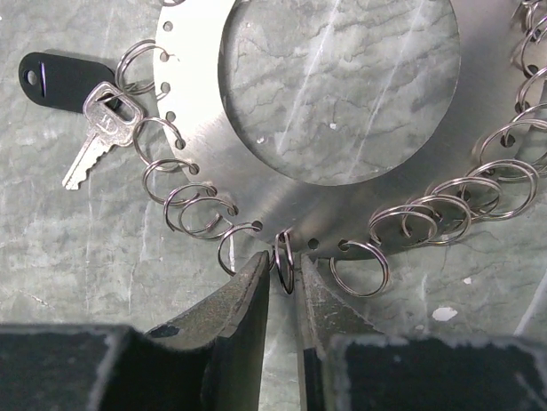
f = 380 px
> At what distance from the camera does the black-tagged key located at 59,79 appear?
[a] 9.0 cm [b] 51.2 cm [c] 16.1 cm [d] 28.7 cm
[c] 16.1 cm
> open gripper how much for the black-tagged key located at 59,79?
[a] 6.6 cm [b] 2.2 cm [c] 4.5 cm [d] 3.2 cm
[b] 2.2 cm
> Estimate the distance from the camera to the silver key located at 111,129.
[a] 3.7 cm [b] 7.7 cm [c] 16.3 cm
[c] 16.3 cm
